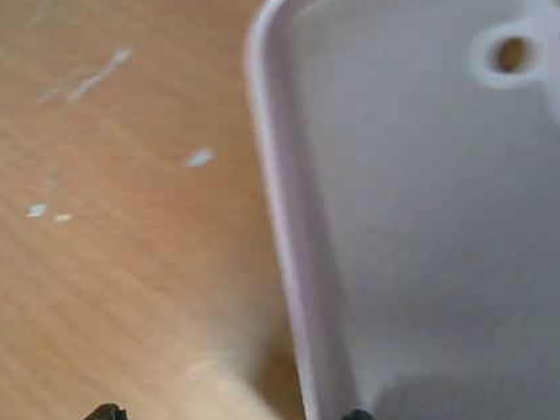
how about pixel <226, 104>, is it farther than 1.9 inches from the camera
Yes.
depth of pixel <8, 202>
5.7 inches.
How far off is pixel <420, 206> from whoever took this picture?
3.9 inches.
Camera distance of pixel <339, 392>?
4.0 inches.
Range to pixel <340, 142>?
4.1 inches.
